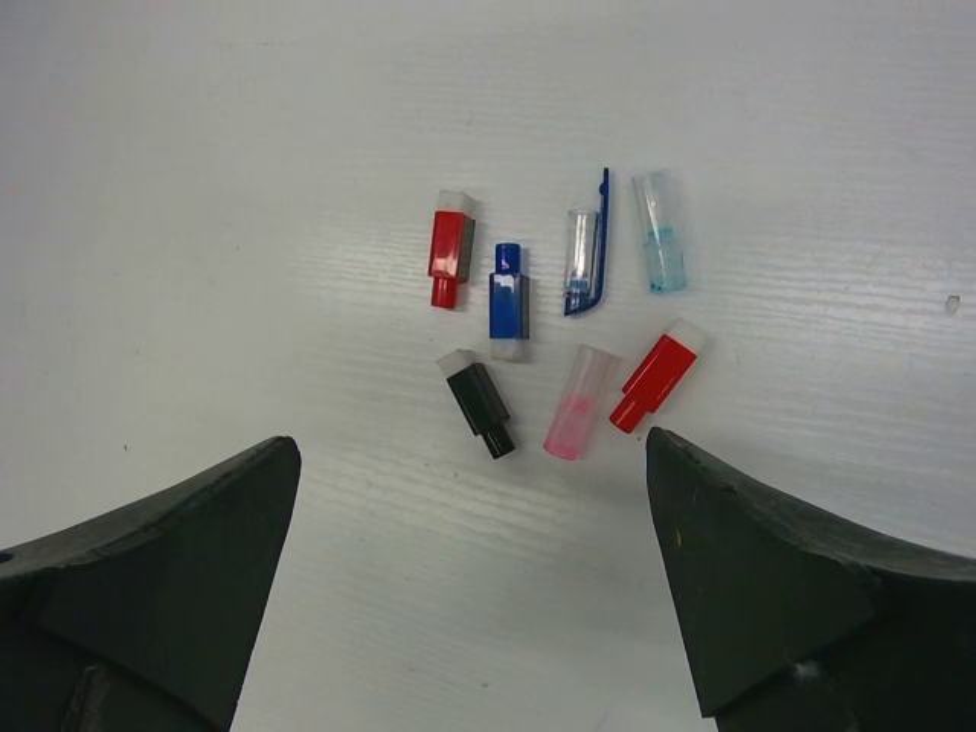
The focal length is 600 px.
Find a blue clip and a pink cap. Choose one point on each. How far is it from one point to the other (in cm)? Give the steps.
Blue clip: pixel (587, 235), depth ≈ 20.1 cm
Pink cap: pixel (574, 420), depth ≈ 20.1 cm
Offset in the image plane ≈ 6.2 cm
Depth offset = 20.1 - 20.1 = 0.0 cm
Straight-line distance = √(offset in the image plane² + depth offset²) = √(6.2² + 0.0²) = 6.2 cm
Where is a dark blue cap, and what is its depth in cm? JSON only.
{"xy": [507, 252], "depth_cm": 20.4}
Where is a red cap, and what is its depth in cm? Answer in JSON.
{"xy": [446, 285], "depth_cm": 21.1}
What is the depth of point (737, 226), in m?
0.19
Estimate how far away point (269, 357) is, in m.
0.24
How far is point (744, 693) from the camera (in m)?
0.09
